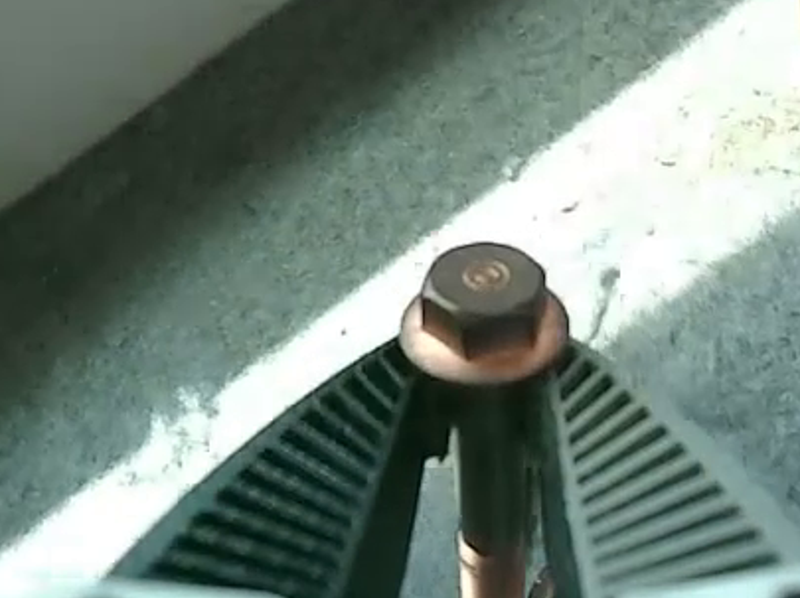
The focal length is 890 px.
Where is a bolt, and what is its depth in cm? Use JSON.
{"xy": [482, 299], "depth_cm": 10.9}
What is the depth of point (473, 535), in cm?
12.5
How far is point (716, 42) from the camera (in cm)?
37.3
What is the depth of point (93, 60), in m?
0.44
